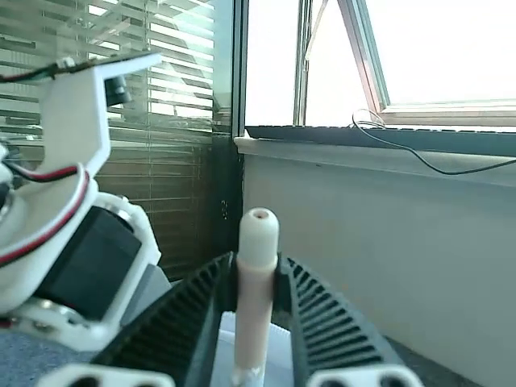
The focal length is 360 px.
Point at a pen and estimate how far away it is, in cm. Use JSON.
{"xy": [258, 251], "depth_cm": 11.1}
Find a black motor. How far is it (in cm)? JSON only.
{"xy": [81, 243], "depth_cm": 12.1}
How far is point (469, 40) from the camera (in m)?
0.78
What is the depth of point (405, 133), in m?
0.46
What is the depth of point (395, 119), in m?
0.97
